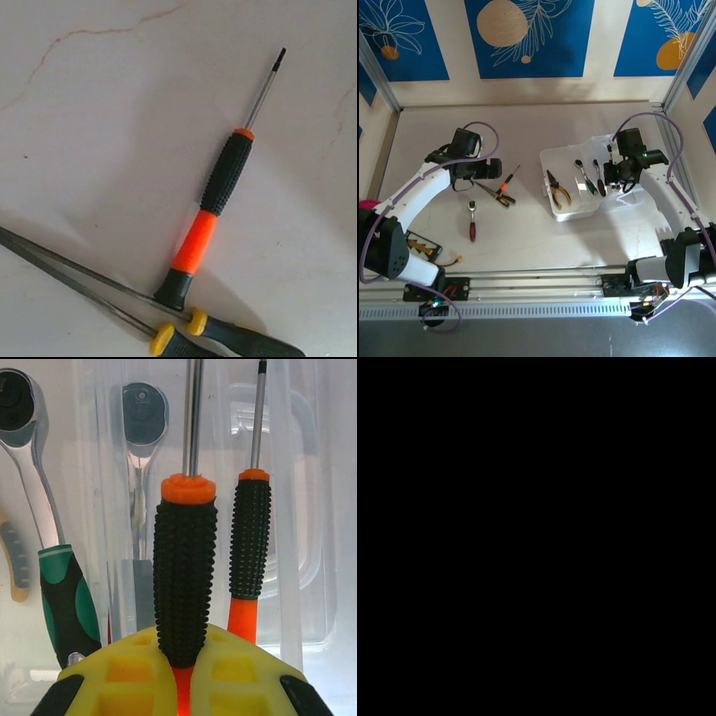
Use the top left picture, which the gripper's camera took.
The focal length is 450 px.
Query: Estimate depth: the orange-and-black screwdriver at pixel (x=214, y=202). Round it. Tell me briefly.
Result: The camera is separated from the orange-and-black screwdriver at pixel (x=214, y=202) by 22 centimeters.
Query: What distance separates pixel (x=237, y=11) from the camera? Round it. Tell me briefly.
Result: Pixel (x=237, y=11) lies at roughly 24 centimeters from the camera.
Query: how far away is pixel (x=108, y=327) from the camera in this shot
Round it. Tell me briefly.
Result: Pixel (x=108, y=327) is at a depth of 22 centimeters.
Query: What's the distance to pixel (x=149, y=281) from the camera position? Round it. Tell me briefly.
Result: The distance between the lens and pixel (x=149, y=281) is 22 centimeters.
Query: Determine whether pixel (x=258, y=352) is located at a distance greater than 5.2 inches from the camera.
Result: Yes.
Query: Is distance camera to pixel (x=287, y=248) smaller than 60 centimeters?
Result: Yes.
